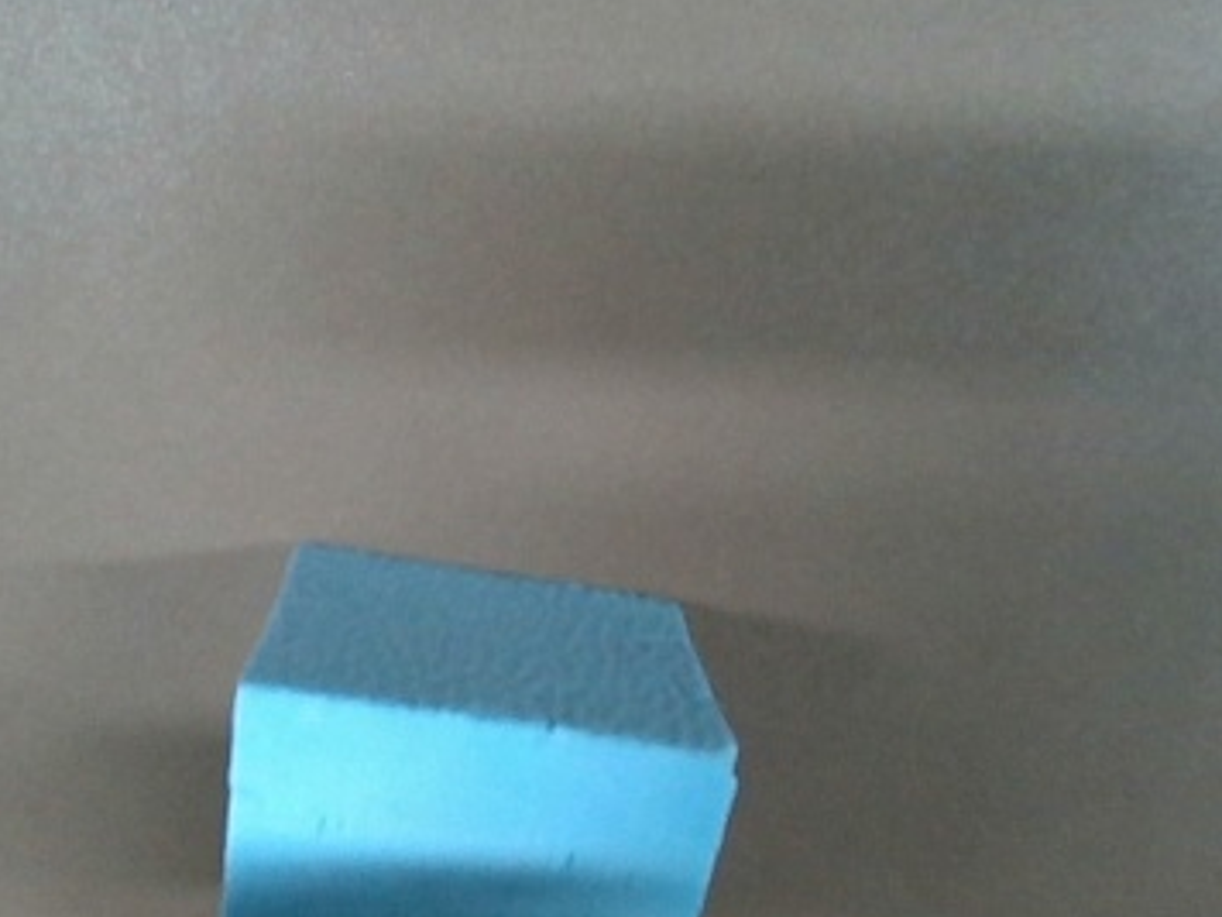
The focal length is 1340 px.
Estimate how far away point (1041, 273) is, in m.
0.189
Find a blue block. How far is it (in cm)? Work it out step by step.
Location: (465, 846)
Opposite edges: (228, 834), (705, 895)
Size in pixels = √((705 - 228)² + (895 - 834)²) = 481 px
Actual size ≈ 5.4 cm
Depth = focal length × actual size / size in pixels = 1340 × 5.4 / 481 = 15.0 cm
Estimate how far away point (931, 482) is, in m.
0.198
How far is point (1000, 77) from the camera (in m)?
0.181
